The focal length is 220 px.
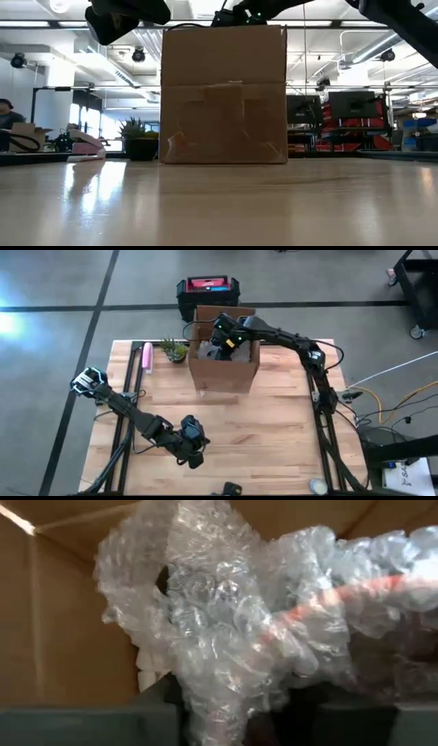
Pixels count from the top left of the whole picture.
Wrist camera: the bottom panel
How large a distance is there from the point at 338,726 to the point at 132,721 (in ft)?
0.15

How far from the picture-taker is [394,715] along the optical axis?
3.7cm

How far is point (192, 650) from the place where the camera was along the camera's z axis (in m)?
0.07

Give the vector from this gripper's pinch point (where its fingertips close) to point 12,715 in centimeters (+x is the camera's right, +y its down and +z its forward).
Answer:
(-4.3, -0.4, -7.4)

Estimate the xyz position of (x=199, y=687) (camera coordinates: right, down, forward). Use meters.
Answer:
(-0.006, 0.019, 0.066)

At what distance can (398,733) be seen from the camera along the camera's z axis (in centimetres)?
3.7

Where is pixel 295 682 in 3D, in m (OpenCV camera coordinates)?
(0.025, 0.019, 0.071)

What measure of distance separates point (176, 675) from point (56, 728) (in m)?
0.04

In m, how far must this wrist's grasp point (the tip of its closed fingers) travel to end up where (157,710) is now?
0.07

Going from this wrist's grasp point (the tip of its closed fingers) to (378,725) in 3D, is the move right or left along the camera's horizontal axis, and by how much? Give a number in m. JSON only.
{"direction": "right", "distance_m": 0.019}

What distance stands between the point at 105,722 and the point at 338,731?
0.05 meters

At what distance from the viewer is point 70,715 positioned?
0.04 meters

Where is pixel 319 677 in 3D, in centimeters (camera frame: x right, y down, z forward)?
(3.2, 1.7, 7.0)

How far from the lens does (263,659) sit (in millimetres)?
65

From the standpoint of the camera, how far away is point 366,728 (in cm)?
4.3

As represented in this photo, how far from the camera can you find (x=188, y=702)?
0.07 meters

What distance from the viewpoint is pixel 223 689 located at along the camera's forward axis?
0.06m

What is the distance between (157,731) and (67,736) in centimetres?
1.5

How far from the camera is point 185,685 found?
6.7 centimetres

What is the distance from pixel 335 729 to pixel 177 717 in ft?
0.13

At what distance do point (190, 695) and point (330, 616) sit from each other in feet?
0.16
